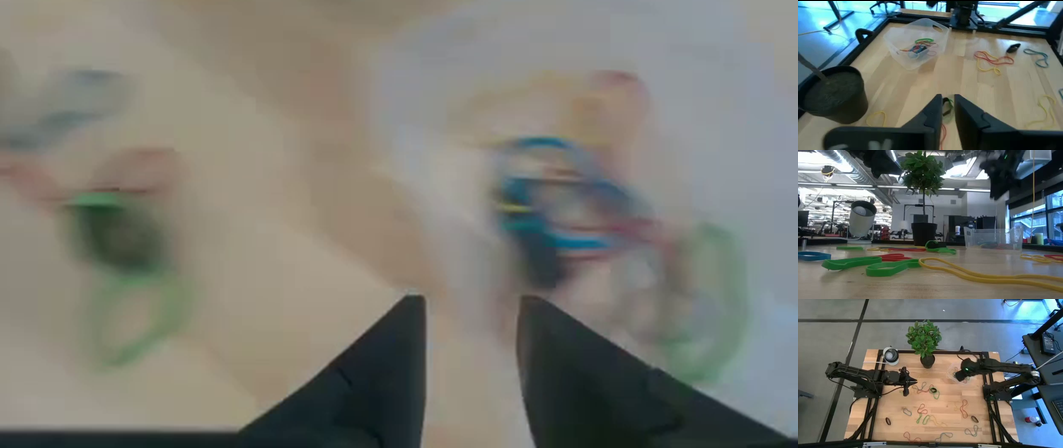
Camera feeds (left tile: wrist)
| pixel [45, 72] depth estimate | 13.6 inches |
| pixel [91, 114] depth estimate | 13.2 inches |
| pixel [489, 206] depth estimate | 11.2 inches |
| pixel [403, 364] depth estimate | 2.9 inches |
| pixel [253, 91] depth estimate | 12.5 inches |
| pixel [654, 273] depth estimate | 10.5 inches |
